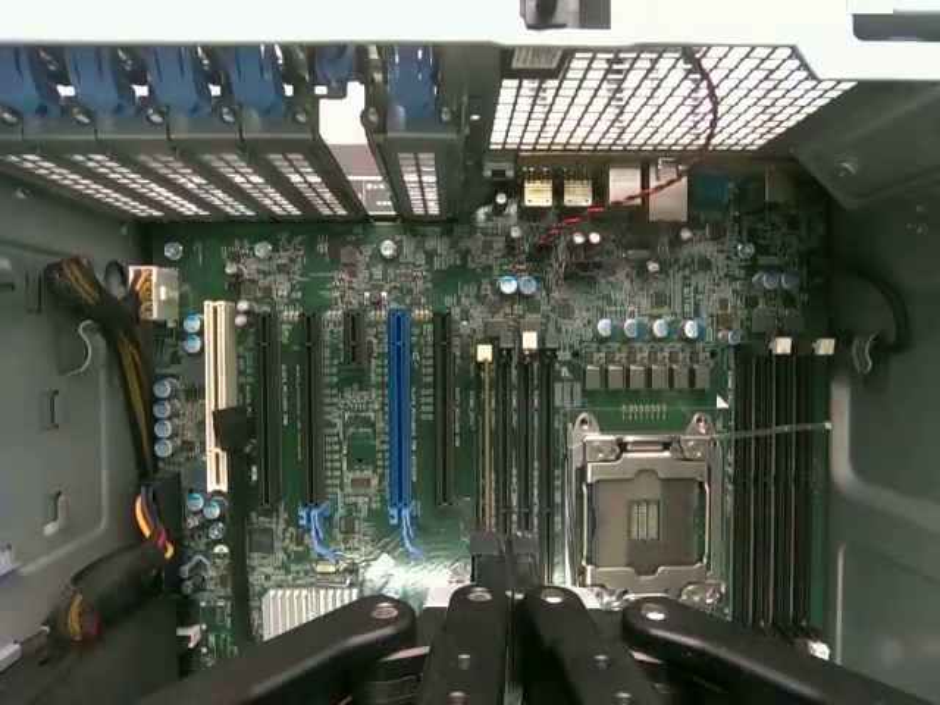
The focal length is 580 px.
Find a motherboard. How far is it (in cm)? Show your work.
Position in the image: (605, 392)
Opposite edges: (160, 436), (826, 395)
Span in the image = √((826 − 160)² + (436 − 395)²) = 667 px
Real span ≈ 31.6 cm
Depth = focal length × real span ÷ span in the image = 580 × 31.6 ÷ 667 = 27.5 cm
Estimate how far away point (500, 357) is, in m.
0.267
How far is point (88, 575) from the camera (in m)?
0.207
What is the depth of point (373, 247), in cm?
27.3
